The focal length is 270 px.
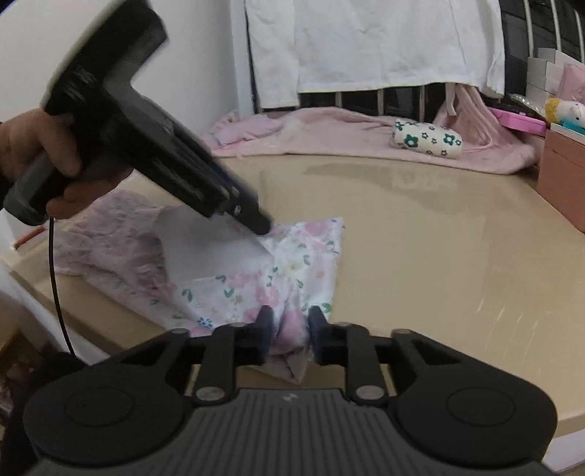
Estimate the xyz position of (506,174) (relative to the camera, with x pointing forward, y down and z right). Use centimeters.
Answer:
(43.4, -16.0, 46.5)

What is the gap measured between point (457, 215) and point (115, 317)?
1.242 ft

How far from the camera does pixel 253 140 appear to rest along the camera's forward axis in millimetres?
614

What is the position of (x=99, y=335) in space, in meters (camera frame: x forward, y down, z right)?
(0.172, 0.069, -0.151)

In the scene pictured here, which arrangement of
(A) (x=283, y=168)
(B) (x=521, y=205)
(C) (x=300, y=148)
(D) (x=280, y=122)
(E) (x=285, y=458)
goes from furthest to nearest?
1. (D) (x=280, y=122)
2. (C) (x=300, y=148)
3. (A) (x=283, y=168)
4. (B) (x=521, y=205)
5. (E) (x=285, y=458)

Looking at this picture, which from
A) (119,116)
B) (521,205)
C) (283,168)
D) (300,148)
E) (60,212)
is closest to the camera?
(119,116)

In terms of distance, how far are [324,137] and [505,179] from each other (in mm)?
410

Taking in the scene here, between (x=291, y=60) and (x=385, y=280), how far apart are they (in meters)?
0.730

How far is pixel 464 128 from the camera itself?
0.580 meters

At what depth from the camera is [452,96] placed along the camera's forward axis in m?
0.570

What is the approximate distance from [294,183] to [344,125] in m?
0.398

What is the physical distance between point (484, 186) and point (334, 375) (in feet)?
1.415

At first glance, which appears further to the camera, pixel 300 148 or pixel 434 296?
pixel 300 148

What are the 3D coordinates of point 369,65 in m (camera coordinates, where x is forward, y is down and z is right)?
(0.620, -0.516, 0.222)

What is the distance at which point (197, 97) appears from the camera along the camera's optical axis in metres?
0.709

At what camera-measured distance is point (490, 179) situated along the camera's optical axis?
40.6cm

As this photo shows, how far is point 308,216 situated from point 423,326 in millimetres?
182

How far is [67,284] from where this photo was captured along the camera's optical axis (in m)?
0.225

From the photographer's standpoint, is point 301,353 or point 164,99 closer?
point 301,353

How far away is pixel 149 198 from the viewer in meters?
0.411

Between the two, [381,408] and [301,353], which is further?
[301,353]

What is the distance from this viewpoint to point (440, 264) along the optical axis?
0.710 ft

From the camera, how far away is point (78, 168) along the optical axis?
12.5 centimetres
